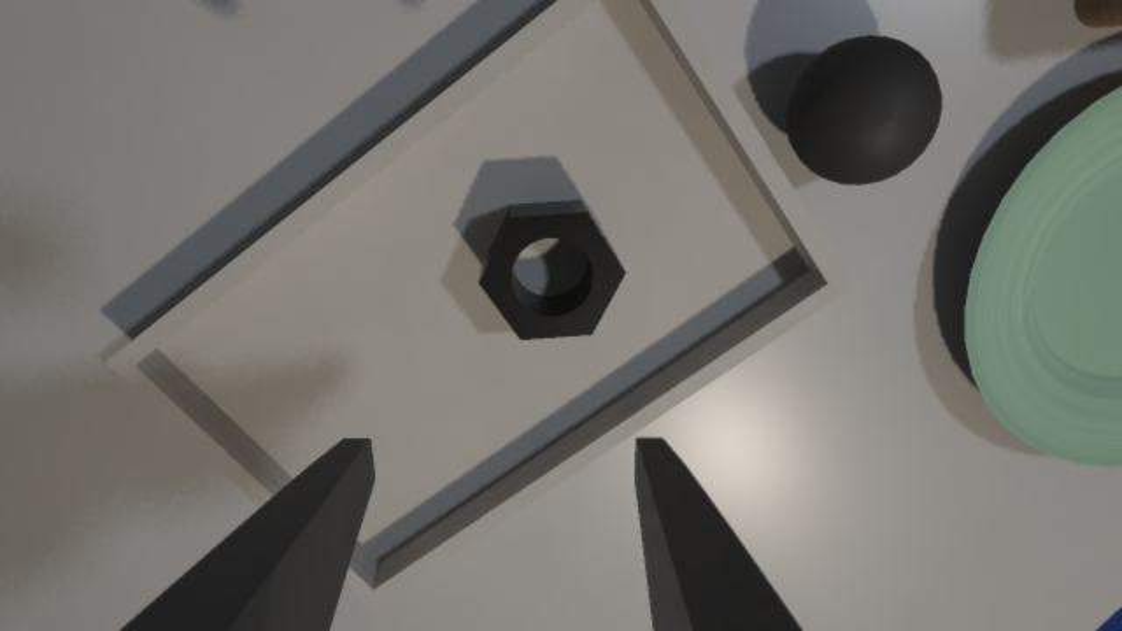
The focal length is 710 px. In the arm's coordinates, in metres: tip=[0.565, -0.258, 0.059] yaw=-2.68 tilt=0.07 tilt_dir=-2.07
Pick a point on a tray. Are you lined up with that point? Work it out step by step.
Tray: at (425, 325)
Spot straight below the gripper: (509, 290)
Error right in the image ≈ -0.029 m
Error up in the image ≈ -0.018 m
Image right, in the arm's axes = (cos(yaw), sin(yaw)) = (cos(-2.68), sin(-2.68)) = (-0.895, -0.445)
Image up, in the arm's axes = (-sin(yaw), cos(yaw)) = (0.445, -0.895)
Move = error right * image right + error up * image up = -0.029 * (-0.895, -0.445) + (-0.018) * (0.445, -0.895) = (0.018, 0.029) m
Target = tip + move = (0.565, -0.258) + (0.018, 0.029) = (0.583, -0.229) m
Distance to move = sqrt(0.018^2 + 0.029^2) = 0.034 m
Lined up (within 0.02 m)? 0.034 >= 0.02, so no
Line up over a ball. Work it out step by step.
Ball: at (863, 109)
Spot straight below the gripper: (509, 290)
Error right in the image ≈ 0.093 m
Error up in the image ≈ 0.052 m
Image right, in the arm's axes = (cos(yaw), sin(yaw)) = (cos(-2.68), sin(-2.68)) = (-0.895, -0.445)
Image up, in the arm's axes = (-sin(yaw), cos(yaw)) = (0.445, -0.895)
Move = error right * image right + error up * image up = 0.093 * (-0.895, -0.445) + 0.052 * (0.445, -0.895) = (-0.060, -0.088) m
Target = tip + move = (0.565, -0.258) + (-0.060, -0.088) = (0.505, -0.346) m
Distance to move = sqrt((-0.060)^2 + (-0.088)^2) = 0.107 m
Lined up before moving (within 0.02 m)? 0.107 >= 0.02, so no
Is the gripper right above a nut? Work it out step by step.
Nut: at (567, 305)
Spot straight below the gripper: (509, 290)
Error right in the image ≈ 0.017 m
Error up in the image ≈ -0.008 m
Image right, in the arm's axes = (cos(yaw), sin(yaw)) = (cos(-2.68), sin(-2.68)) = (-0.895, -0.445)
Image up, in the arm's axes = (-sin(yaw), cos(yaw)) = (0.445, -0.895)
Move = error right * image right + error up * image up = 0.017 * (-0.895, -0.445) + (-0.008) * (0.445, -0.895) = (-0.019, 0.000) m
Target = tip + move = (0.565, -0.258) + (-0.019, 0.000) = (0.546, -0.258) m
Distance to move = sqrt((-0.019)^2 + 0.000^2) = 0.019 m
Lined up (within 0.02 m)? 0.019 < 0.02, so yes
